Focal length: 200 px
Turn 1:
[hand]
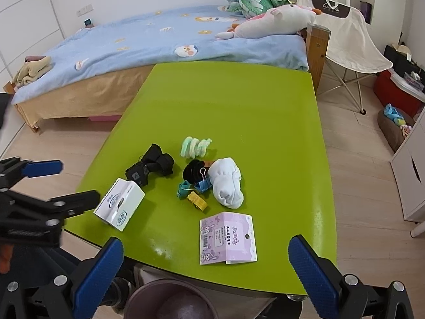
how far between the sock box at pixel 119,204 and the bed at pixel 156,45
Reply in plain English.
~69.1 centimetres
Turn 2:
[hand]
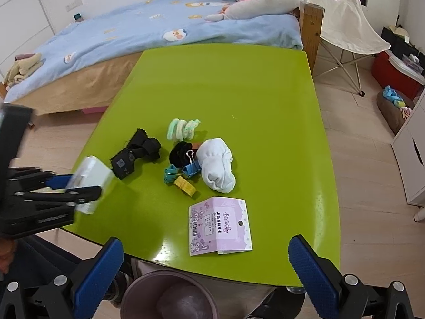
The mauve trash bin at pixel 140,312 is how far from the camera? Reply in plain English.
About 39.9 centimetres from the camera.
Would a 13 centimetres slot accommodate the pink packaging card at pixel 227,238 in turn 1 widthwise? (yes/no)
yes
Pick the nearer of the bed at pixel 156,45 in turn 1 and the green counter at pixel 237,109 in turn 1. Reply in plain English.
The green counter is closer to the camera.
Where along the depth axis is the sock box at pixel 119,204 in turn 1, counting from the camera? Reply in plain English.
About 24.0 centimetres.
